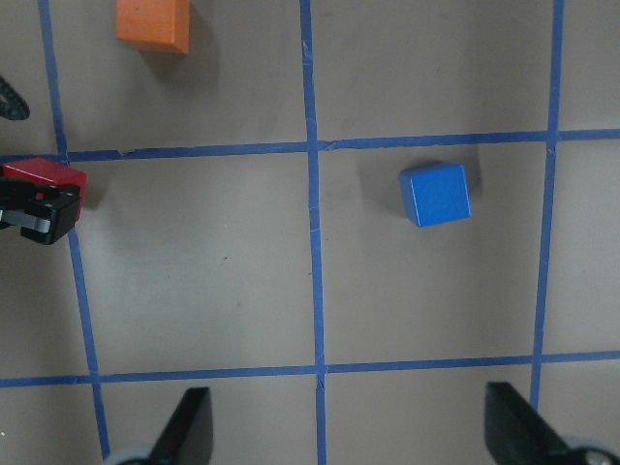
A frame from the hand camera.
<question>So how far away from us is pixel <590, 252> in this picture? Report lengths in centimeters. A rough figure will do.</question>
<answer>around 47 cm</answer>
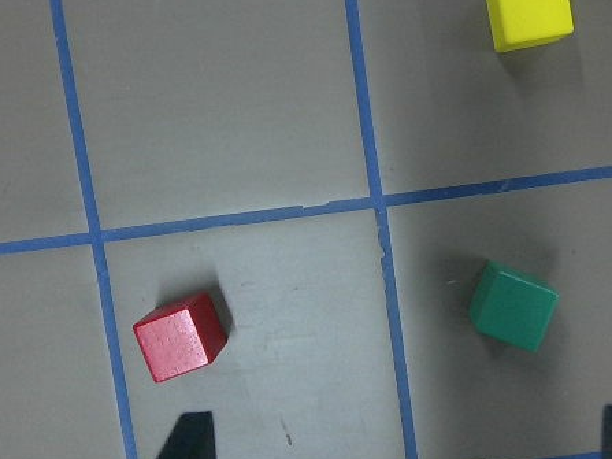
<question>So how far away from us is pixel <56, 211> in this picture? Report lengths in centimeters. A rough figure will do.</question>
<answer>around 55 cm</answer>
